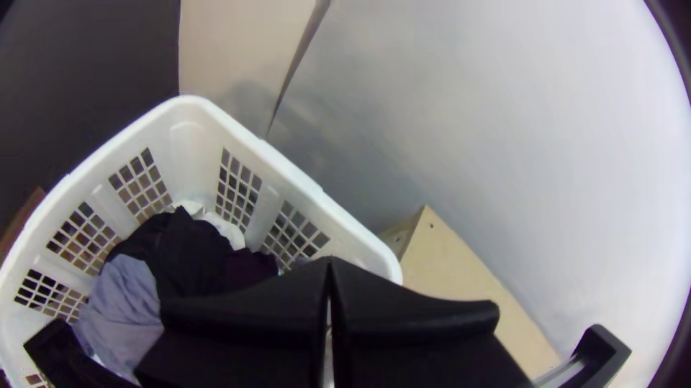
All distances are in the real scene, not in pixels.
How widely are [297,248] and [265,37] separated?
490 mm

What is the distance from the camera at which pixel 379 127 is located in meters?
0.49

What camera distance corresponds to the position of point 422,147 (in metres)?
0.46

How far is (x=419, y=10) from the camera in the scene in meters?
0.29

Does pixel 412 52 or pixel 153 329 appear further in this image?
pixel 412 52

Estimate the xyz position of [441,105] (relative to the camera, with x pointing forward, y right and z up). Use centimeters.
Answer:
(38.7, 20.2, 16.6)

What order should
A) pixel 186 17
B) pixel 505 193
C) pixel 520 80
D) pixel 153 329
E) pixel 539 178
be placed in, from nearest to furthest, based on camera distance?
pixel 153 329
pixel 520 80
pixel 539 178
pixel 505 193
pixel 186 17

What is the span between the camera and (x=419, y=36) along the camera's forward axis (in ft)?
1.07

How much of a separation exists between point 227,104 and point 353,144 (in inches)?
18.61

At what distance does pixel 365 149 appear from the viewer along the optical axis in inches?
21.48

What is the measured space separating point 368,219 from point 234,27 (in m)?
0.66

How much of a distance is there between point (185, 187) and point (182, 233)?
12.3 centimetres

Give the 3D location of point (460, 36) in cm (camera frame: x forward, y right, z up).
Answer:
(28.8, 20.9, 25.8)

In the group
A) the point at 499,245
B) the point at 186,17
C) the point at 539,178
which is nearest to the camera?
the point at 539,178

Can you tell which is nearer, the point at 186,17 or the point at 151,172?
the point at 151,172

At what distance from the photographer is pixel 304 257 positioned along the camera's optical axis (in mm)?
388

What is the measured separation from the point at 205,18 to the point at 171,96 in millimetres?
484

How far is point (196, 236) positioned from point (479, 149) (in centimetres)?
49.9

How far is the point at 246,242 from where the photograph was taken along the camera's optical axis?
467 mm

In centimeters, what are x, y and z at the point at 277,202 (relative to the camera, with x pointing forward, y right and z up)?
(34.5, -7.1, -0.6)

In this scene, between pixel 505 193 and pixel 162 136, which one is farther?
pixel 505 193

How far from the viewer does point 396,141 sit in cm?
48.6

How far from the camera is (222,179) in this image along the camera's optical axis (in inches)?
15.11
